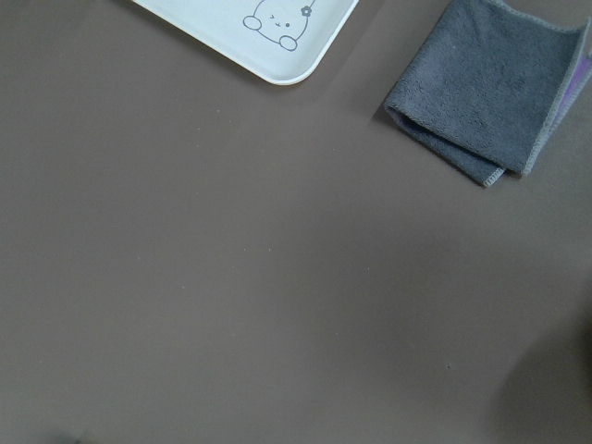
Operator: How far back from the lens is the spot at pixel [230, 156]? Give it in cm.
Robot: 39.6 centimetres
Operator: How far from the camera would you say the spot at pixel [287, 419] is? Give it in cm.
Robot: 36.8 centimetres
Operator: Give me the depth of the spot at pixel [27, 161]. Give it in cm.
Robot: 43.7 centimetres
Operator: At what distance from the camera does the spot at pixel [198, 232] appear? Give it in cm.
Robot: 39.6 centimetres
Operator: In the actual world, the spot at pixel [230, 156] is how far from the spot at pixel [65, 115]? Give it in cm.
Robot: 18.4 centimetres
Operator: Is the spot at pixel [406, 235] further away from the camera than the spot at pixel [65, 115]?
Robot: no
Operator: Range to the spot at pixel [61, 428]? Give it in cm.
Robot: 40.7 centimetres
